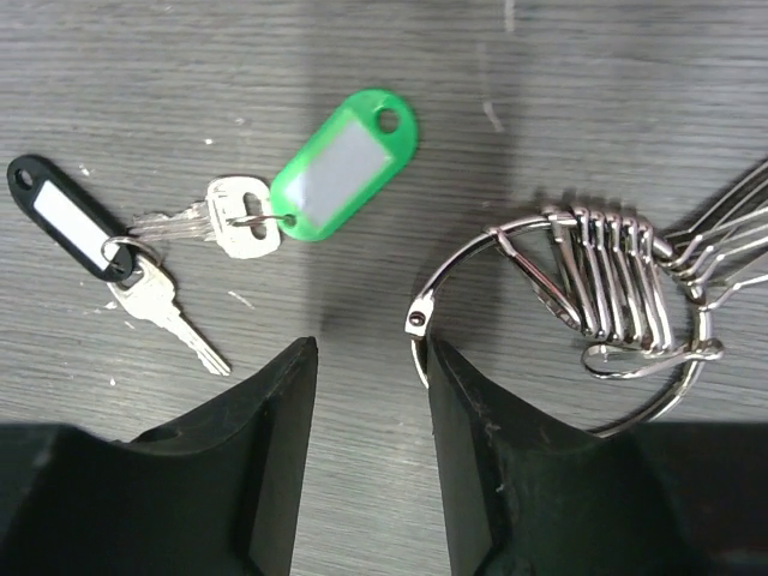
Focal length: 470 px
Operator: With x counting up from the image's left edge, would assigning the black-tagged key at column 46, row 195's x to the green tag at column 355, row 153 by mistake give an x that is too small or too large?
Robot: too small
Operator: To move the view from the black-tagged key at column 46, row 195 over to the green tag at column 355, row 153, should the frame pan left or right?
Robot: right
